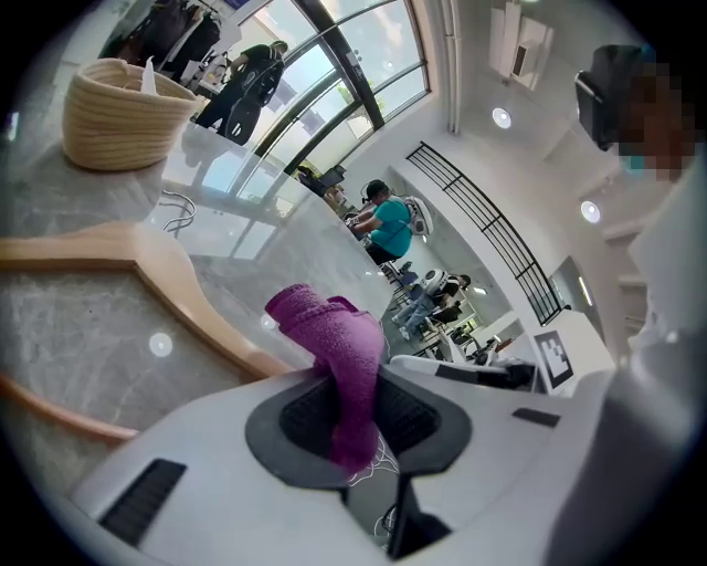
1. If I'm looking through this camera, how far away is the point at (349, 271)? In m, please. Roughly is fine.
The depth is 0.45 m.
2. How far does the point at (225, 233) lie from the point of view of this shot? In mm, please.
174 mm, roughly.
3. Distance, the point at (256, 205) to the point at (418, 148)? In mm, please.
Around 5794 mm.
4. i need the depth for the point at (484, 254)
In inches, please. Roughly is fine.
Estimated at 139 in.
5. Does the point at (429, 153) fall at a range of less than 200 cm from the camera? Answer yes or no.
no
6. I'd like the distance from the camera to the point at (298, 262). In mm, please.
That's 275 mm.
